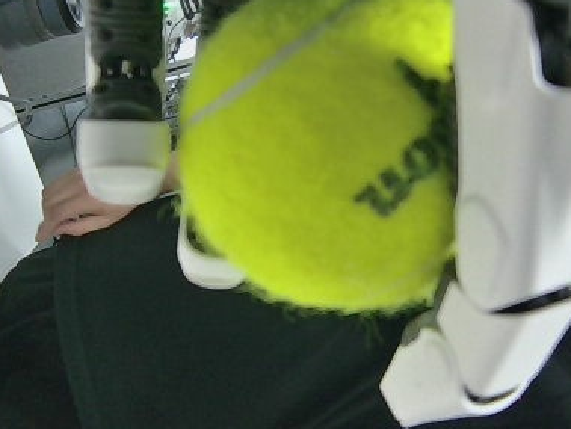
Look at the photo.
Depth estimate for the ball at x=320, y=136, please. Tell me briefly.
Estimated at 10.5 cm.
Range to point x=230, y=212? Tell me briefly.
About 11.7 cm from the camera.
How far away does point x=382, y=18 sit from the point where this was shot? Tell me briefly.
About 10.1 cm from the camera.
